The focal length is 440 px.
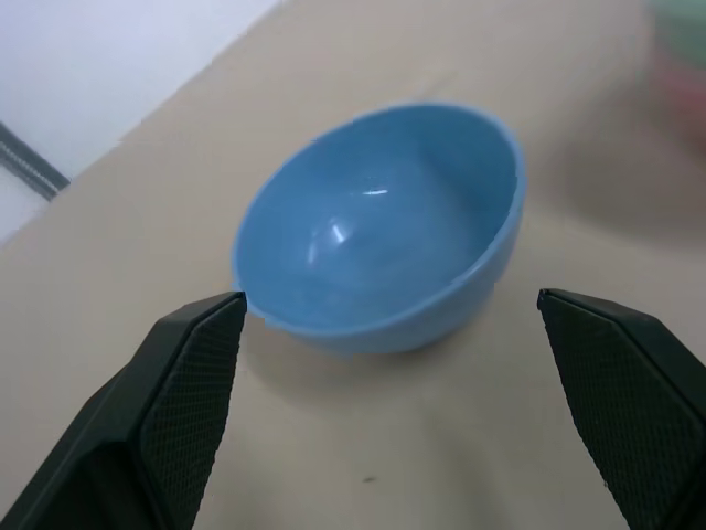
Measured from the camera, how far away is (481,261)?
0.15 m

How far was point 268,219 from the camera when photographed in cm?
24.1

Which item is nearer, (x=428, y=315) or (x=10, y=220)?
(x=428, y=315)

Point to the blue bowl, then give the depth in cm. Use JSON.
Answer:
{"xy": [375, 236], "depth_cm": 25.5}

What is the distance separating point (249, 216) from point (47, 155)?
54.9cm

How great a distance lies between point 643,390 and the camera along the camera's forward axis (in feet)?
0.22

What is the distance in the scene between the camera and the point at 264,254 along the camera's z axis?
9.10 inches

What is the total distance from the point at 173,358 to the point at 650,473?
75mm

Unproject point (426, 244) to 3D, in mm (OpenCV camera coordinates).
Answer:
(39, -12, 235)

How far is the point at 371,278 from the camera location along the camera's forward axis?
236 mm

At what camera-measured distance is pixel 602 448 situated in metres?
0.08

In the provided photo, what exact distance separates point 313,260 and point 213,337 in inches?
6.69

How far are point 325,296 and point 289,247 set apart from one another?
0.04 meters

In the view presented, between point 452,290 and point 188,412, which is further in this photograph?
point 452,290

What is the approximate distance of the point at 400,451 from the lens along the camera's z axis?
17.3 centimetres

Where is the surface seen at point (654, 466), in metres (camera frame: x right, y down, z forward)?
(0.046, 0.030, 0.065)

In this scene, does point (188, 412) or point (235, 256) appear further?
point (235, 256)

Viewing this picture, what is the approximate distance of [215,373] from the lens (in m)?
0.08
